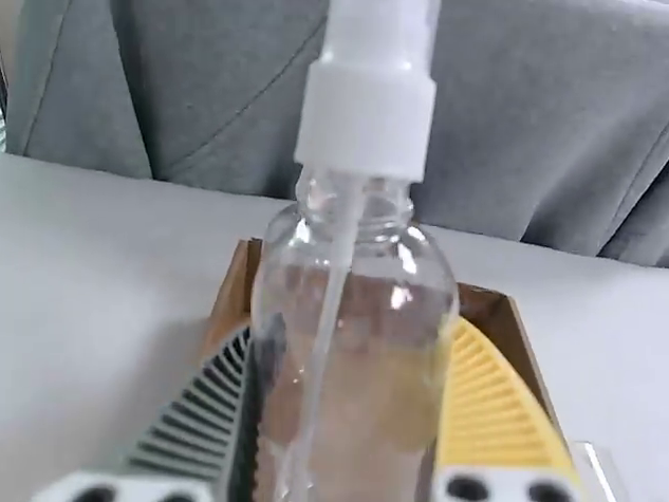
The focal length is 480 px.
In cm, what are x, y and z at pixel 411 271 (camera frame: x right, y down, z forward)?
(1.5, 0.4, 9.0)

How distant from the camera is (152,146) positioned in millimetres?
449

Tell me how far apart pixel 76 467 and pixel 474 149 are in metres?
0.380

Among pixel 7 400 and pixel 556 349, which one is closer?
pixel 7 400

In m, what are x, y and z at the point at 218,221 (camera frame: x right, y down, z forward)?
(-0.103, -0.026, 0.422)

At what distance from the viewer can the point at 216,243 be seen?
0.392m

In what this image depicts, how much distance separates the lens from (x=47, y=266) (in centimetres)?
32.8

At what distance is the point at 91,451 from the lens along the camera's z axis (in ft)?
0.729

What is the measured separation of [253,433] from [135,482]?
0.088ft

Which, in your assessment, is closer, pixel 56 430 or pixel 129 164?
pixel 56 430

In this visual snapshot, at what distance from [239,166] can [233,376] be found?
1.242 ft

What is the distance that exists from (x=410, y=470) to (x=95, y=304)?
27.1 centimetres

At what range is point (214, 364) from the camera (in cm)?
10.3

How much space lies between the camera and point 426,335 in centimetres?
9.1

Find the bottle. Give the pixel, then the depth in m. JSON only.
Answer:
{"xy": [351, 347], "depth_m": 0.087}

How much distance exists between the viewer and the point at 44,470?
0.689 ft

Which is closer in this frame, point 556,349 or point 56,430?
point 56,430

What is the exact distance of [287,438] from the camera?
94 mm
